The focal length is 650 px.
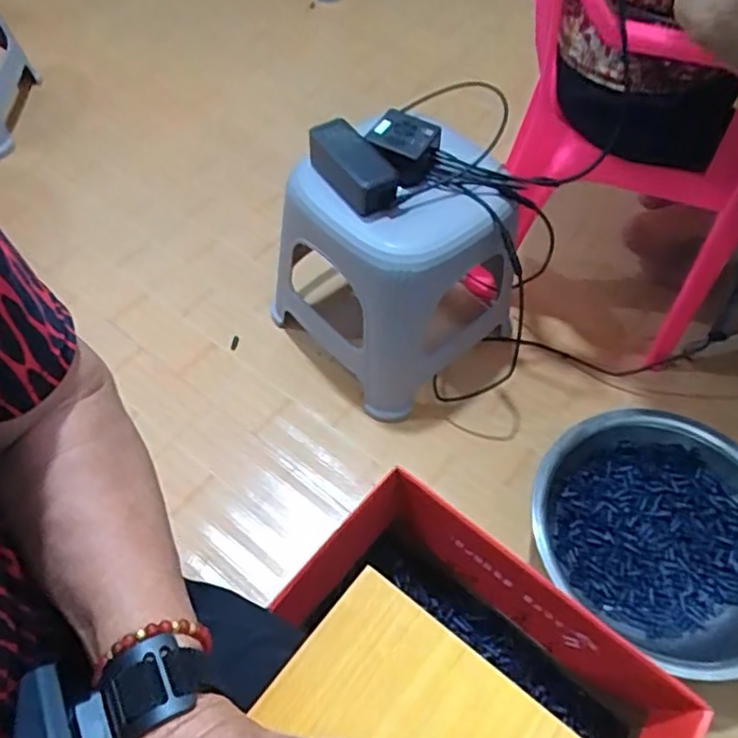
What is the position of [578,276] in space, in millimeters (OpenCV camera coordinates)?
(399, -177, 1238)

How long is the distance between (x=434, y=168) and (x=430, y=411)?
1.200 ft

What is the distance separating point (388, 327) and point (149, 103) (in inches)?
37.52

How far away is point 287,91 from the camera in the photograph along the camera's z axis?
5.070 ft

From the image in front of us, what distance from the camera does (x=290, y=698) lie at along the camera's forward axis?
32.4 cm

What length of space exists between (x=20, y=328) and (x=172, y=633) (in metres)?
0.155

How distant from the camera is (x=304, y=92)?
1.536 m

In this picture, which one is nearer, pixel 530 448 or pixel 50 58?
pixel 530 448

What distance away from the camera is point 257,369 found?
1.044 meters

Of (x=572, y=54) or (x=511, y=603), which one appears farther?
(x=572, y=54)

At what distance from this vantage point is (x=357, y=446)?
0.987m

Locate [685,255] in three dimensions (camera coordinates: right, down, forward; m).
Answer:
(0.529, -0.190, 1.084)

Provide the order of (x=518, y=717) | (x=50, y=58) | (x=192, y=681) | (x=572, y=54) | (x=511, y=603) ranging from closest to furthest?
(x=192, y=681)
(x=518, y=717)
(x=511, y=603)
(x=572, y=54)
(x=50, y=58)

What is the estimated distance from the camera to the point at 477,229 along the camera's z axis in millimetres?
814

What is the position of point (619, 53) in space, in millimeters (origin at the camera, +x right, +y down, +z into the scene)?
(280, -353, 724)

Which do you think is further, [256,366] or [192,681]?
[256,366]

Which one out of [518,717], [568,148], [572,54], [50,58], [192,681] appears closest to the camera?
[192,681]

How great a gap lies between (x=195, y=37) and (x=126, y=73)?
0.241 m

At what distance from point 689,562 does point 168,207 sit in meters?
1.085

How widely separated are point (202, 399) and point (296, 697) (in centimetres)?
72.0

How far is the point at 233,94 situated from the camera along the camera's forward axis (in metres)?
1.575

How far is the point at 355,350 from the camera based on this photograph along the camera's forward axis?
3.123 ft

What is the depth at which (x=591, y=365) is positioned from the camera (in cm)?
106.8
